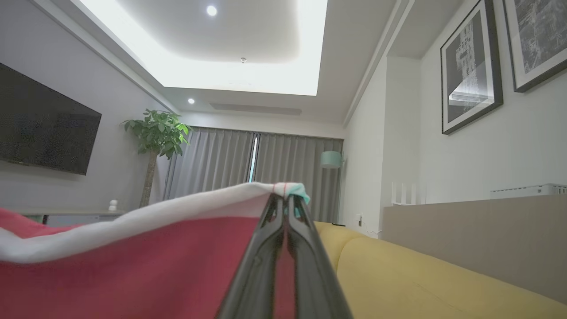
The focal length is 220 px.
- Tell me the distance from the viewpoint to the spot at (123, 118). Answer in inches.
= 111.0
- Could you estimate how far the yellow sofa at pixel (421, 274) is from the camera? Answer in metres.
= 0.552
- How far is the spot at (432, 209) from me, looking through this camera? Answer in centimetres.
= 98.8
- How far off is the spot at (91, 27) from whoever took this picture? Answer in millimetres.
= 2140
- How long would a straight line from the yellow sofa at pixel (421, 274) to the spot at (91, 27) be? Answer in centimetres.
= 336.2
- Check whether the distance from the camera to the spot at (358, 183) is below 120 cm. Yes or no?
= No
